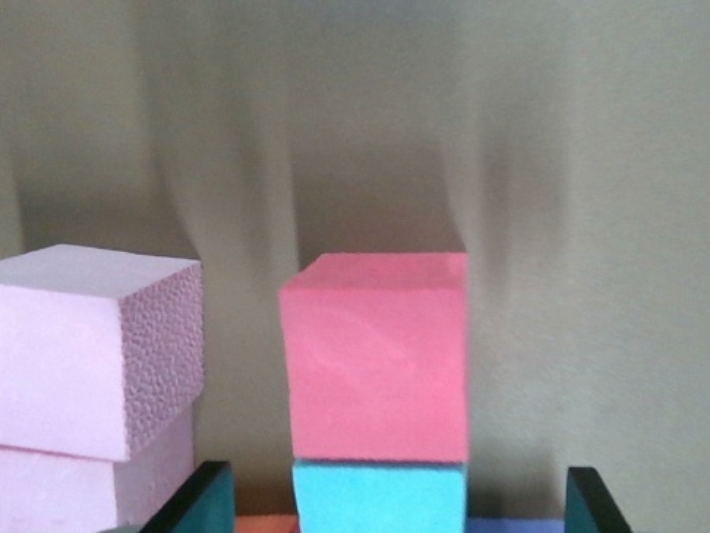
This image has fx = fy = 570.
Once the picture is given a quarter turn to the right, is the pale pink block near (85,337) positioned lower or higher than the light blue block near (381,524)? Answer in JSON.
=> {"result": "higher"}
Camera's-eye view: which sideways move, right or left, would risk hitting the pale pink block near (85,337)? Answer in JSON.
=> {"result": "left"}
